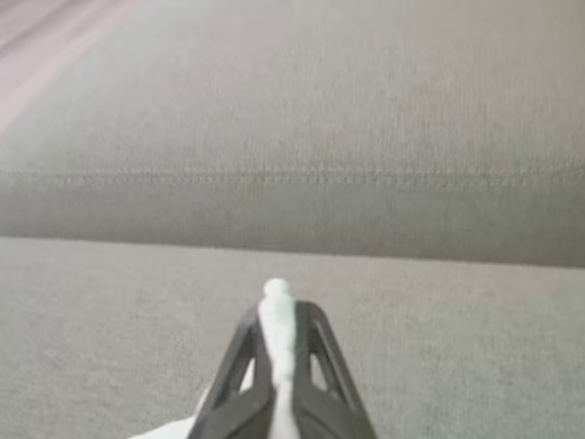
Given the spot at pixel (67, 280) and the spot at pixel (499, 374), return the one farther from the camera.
spot at pixel (67, 280)

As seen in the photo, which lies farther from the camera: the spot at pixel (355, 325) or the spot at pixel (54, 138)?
spot at pixel (54, 138)

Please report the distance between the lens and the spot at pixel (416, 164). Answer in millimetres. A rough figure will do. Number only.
390

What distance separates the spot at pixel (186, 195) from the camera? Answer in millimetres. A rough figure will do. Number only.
427

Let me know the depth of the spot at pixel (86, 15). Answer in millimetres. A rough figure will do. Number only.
2037

